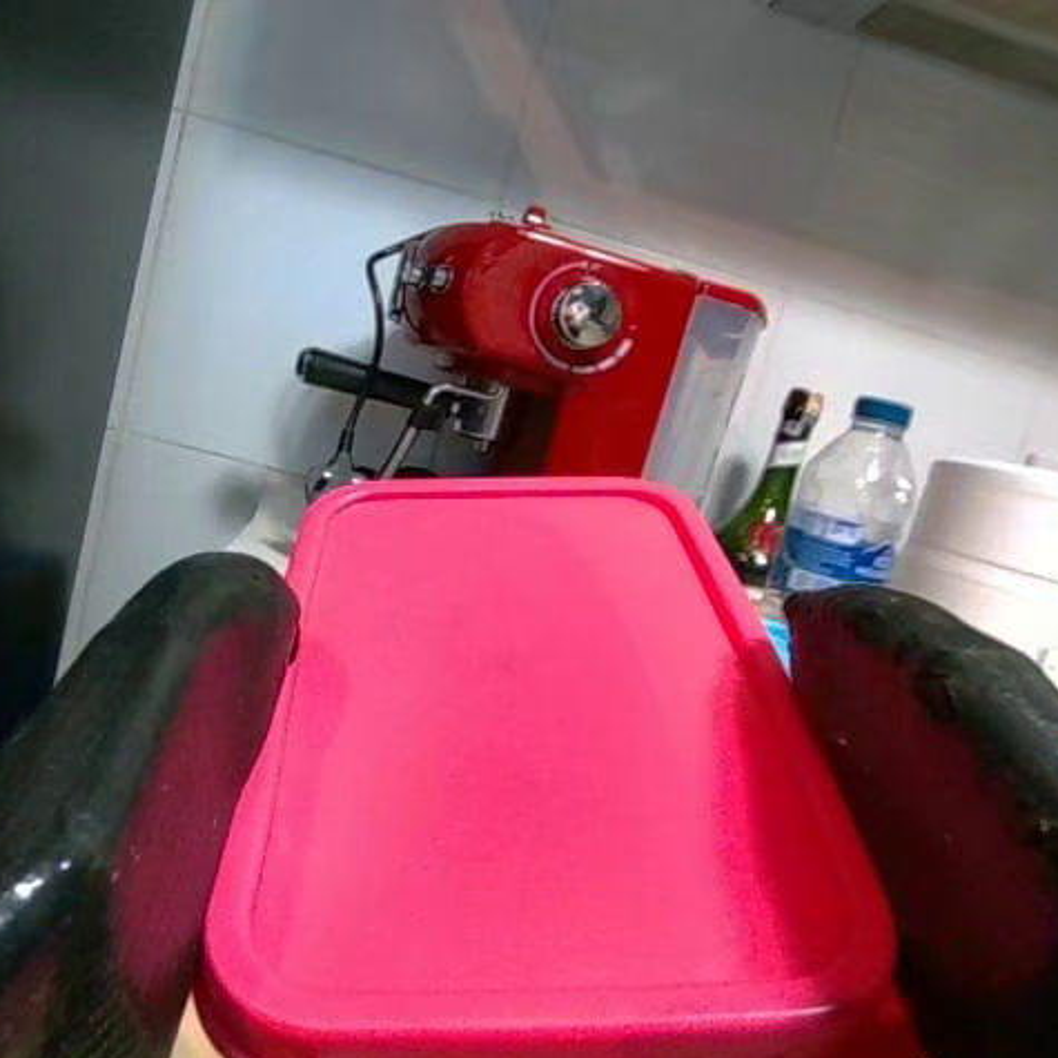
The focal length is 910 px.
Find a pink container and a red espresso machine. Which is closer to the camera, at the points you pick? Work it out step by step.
Pink container: at (540, 834), depth ≈ 8.6 cm
Red espresso machine: at (593, 361), depth ≈ 59.6 cm
Comparison: 8.6 < 59.6
Closer: pink container
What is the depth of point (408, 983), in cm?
7.2
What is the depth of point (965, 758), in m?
0.067
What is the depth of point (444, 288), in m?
0.609
